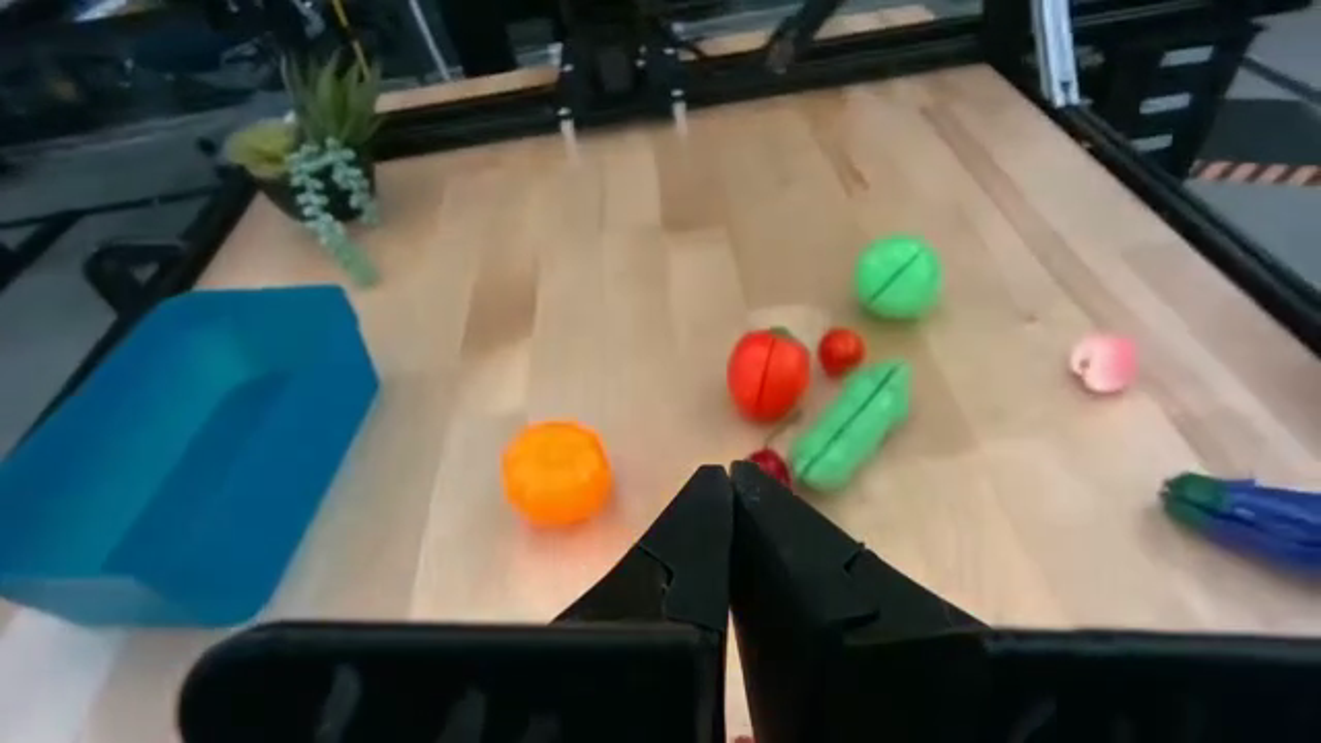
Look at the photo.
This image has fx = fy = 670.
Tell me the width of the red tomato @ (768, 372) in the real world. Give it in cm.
4.1 centimeters
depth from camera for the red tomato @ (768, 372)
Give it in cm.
33.8 centimeters
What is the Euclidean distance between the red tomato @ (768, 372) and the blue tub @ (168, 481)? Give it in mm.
352 millimeters
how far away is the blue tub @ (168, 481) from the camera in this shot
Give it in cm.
38.6 centimeters
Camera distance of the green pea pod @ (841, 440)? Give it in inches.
12.1 inches
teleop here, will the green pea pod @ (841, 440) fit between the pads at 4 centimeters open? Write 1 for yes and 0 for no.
1
